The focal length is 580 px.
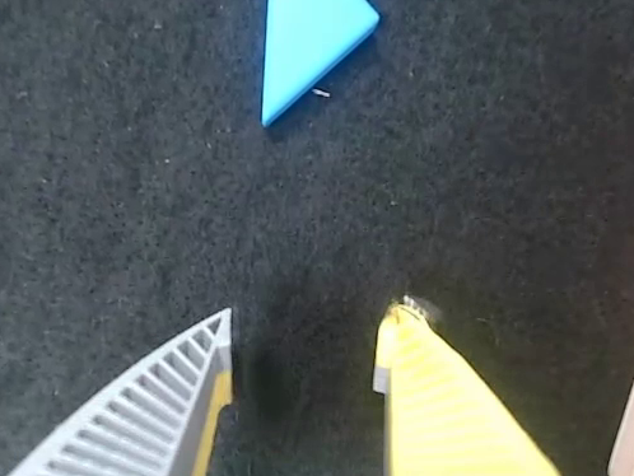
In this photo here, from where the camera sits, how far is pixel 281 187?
137mm

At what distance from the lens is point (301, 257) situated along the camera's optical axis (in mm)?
138

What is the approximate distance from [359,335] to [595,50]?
0.09m

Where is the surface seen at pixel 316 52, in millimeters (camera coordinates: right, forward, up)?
(0, 131, 42)

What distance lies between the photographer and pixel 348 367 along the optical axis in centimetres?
13.9

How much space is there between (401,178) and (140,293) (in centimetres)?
6.8

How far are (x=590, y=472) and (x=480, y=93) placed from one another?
9.3 cm

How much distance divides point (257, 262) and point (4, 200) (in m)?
0.06

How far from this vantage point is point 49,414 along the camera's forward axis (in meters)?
0.14

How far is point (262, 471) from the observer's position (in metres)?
0.14

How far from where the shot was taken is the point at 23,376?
0.441 feet

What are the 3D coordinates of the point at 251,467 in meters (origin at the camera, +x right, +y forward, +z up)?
(-0.016, 0.138, -0.055)

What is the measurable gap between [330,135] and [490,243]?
4.5cm

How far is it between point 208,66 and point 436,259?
0.07 meters

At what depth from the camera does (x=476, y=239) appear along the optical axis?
140 mm

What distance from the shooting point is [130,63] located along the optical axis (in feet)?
0.44

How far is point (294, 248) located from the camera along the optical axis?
13.8cm

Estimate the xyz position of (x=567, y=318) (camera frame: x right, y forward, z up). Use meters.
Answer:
(0.058, 0.141, -0.019)
